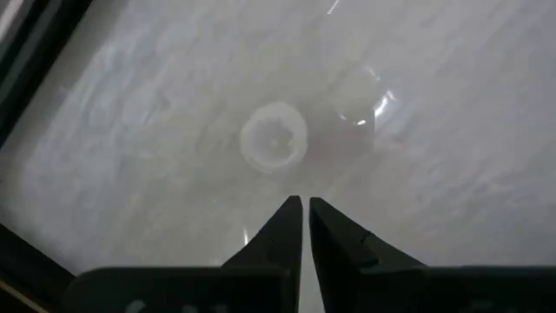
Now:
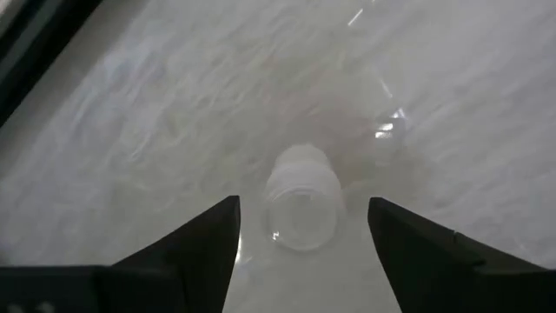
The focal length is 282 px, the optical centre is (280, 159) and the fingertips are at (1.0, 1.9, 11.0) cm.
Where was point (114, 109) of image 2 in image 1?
[114, 92]
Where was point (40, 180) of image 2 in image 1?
[54, 166]
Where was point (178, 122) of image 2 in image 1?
[169, 96]
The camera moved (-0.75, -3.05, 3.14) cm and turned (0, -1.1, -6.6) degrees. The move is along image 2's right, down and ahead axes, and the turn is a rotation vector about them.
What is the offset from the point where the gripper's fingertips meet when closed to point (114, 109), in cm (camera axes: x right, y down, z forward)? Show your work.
In image 1: (114, 92)
Lens distortion: small
Without the rotation = (114, 92) rotated by (0, 1.1, 6.6) degrees = (130, 75)
Disparity in y = 75 - 109 = -34 px
Pixels from centre = 75 - 159 = -84 px
Depth = (focal length * move down - pixels from centre * move ahead) / disparity = (282 * (-3.05) - (-84) * 3.14) / (-34) = (-860.1 - (-263.76)) / (-34) = -596.34 / (-34) = 17.5 cm
Right of the camera = (x - centre x) * depth / focal length = (114 - 280) * 17.5 / 282 = -10.3 cm
Down from the camera = (y - centre y) * depth / focal length = (109 - 159) * 17.5 / 282 = -3.1 cm
Offset = (right, down, depth) - fingertips = (-10.3, -3.1, 17.5) - (1.0, 1.9, 11.0) = (-11.3, -5.0, 6.5) cm
Between the fingers? no
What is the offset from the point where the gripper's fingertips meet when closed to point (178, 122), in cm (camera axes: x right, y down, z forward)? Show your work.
In image 1: (169, 96)
Lens distortion: small
Without the rotation = (169, 96) rotated by (0, 1.1, 6.6) degrees = (183, 85)
Disparity in y = 85 - 122 = -37 px
Pixels from centre = 85 - 159 = -74 px
Depth = (focal length * move down - pixels from centre * move ahead) / disparity = (282 * (-3.05) - (-74) * 3.14) / (-37) = (-860.1 - (-232.36)) / (-37) = -627.74 / (-37) = 17.0 cm
Right of the camera = (x - centre x) * depth / focal length = (178 - 280) * 17.0 / 282 = -6.1 cm
Down from the camera = (y - centre y) * depth / focal length = (122 - 159) * 17.0 / 282 = -2.2 cm
Offset = (right, down, depth) - fingertips = (-6.1, -2.2, 17.0) - (1.0, 1.9, 11.0) = (-7.1, -4.1, 6.0) cm
Between the fingers? no
